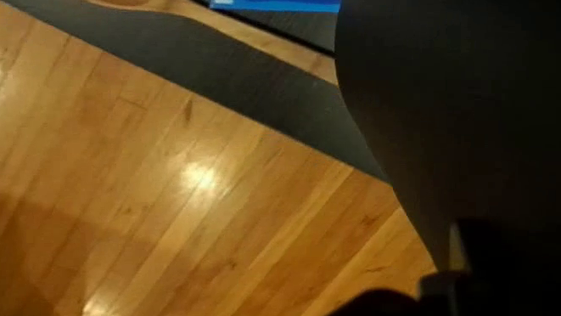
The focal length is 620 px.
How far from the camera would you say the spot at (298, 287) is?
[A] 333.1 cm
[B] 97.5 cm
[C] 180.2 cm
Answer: C
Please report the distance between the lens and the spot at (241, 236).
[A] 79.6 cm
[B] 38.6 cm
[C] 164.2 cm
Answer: C
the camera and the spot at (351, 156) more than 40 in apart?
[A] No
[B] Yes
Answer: A
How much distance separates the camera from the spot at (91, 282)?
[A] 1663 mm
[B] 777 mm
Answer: A
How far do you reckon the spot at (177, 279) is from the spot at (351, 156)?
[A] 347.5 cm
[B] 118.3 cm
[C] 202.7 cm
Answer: B
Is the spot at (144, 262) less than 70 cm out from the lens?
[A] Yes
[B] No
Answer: B
